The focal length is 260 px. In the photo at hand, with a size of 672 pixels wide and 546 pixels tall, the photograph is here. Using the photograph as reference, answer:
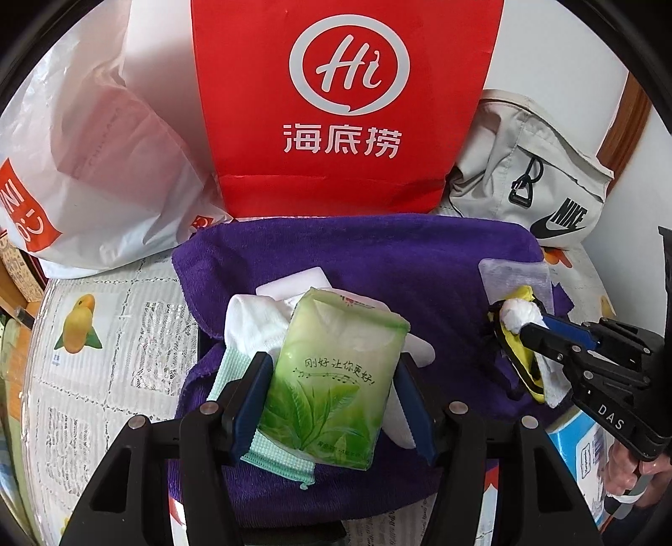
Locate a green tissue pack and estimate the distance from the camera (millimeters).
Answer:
(336, 378), 102 millimeters

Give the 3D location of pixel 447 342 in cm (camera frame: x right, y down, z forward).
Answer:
(9.4, 4.1, 19.3)

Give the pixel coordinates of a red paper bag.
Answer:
(336, 105)

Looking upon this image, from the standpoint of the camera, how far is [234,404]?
0.075 metres

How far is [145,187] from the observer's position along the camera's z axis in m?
0.154

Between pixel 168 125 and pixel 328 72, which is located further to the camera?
pixel 168 125

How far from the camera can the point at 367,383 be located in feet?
0.332

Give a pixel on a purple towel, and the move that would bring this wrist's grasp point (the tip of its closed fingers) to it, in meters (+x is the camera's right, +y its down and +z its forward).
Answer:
(378, 260), offset (0.042, -0.063, 0.097)

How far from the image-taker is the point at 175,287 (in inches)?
7.79

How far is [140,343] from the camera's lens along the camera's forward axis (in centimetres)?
16.7

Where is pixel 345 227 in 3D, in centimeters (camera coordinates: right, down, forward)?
(1.1, -5.4, 21.0)

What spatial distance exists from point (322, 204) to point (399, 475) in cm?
23.2

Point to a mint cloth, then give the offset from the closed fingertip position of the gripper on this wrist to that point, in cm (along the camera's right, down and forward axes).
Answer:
(277, 458), offset (-2.9, 5.5, -1.4)

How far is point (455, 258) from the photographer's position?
23.9 cm

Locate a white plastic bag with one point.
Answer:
(105, 147)

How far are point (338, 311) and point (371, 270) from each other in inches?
4.47

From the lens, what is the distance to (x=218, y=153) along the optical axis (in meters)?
0.185

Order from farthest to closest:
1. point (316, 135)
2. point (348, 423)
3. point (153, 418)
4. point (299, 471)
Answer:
point (316, 135) > point (153, 418) > point (299, 471) > point (348, 423)

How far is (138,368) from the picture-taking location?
0.157m

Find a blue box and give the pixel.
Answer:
(584, 445)

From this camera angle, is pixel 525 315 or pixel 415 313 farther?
pixel 415 313

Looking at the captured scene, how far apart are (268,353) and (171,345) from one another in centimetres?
11.4

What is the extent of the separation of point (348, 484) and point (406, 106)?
0.855 ft
